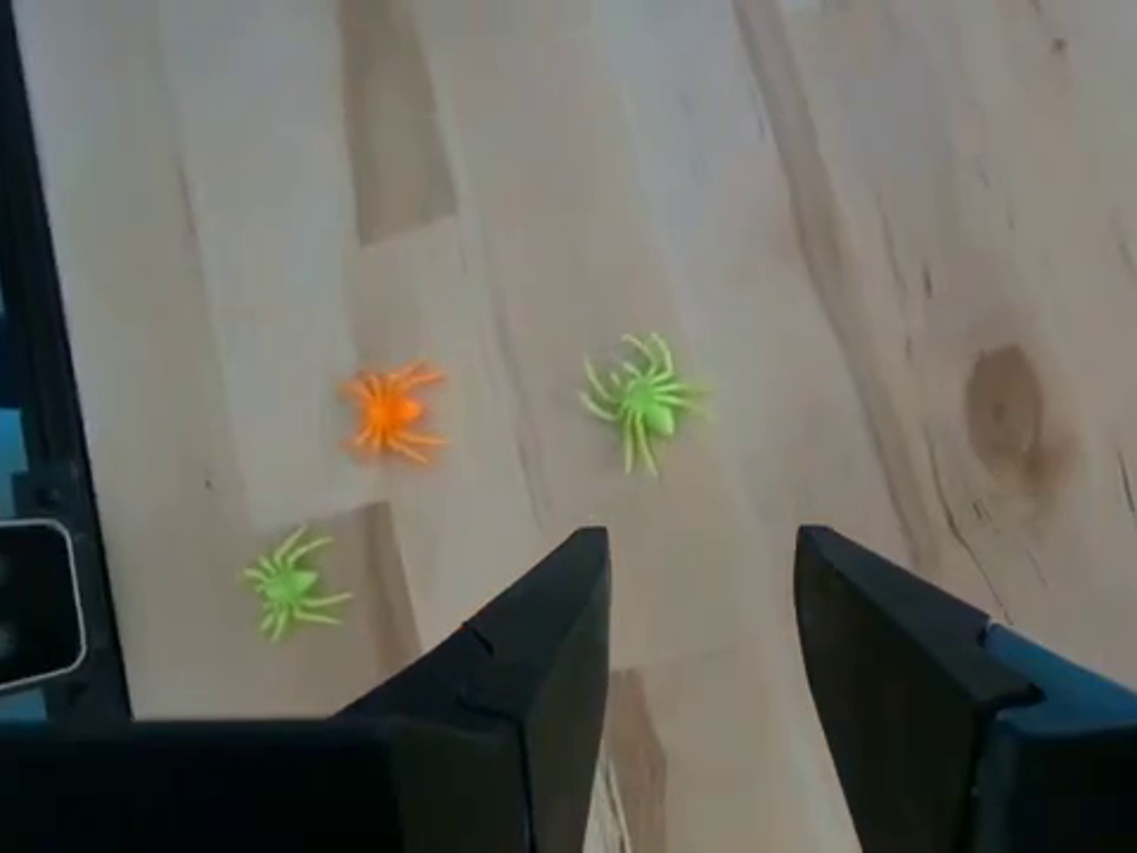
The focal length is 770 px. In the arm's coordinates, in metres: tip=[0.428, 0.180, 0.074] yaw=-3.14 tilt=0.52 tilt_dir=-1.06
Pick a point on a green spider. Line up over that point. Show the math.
Green spider: at (280, 576)
Going straight down, the gripper lands at: (772, 533)
Error right in the image ≈ -0.134 m
Error up in the image ≈ -0.014 m
Image right, in the arm's axes = (cos(yaw), sin(yaw)) = (cos(-3.14), sin(-3.14)) = (-1.000, -0.002)
Image up, in the arm's axes = (-sin(yaw), cos(yaw)) = (0.002, -1.000)
Move = error right * image right + error up * image up = -0.134 * (-1.000, -0.002) + (-0.014) * (0.002, -1.000) = (0.134, 0.014) m
New position = tip + move = (0.428, 0.180) + (0.134, 0.014) = (0.562, 0.194) m
Distance to move = sqrt(0.134^2 + 0.014^2) = 0.135 m
Lined up already (within 0.02 m)? 0.135 >= 0.02, so no
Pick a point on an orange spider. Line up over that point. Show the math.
Orange spider: at (380, 392)
Going straight down, the gripper lands at: (772, 533)
Error right in the image ≈ -0.104 m
Error up in the image ≈ 0.036 m
Image right, in the arm's axes = (cos(yaw), sin(yaw)) = (cos(-3.14), sin(-3.14)) = (-1.000, -0.002)
Image up, in the arm's axes = (-sin(yaw), cos(yaw)) = (0.002, -1.000)
Move = error right * image right + error up * image up = -0.104 * (-1.000, -0.002) + 0.036 * (0.002, -1.000) = (0.104, -0.036) m
New position = tip + move = (0.428, 0.180) + (0.104, -0.036) = (0.532, 0.144) m
Distance to move = sqrt(0.104^2 + (-0.036)^2) = 0.110 m
Lined up already (within 0.02 m)? 0.110 >= 0.02, so no
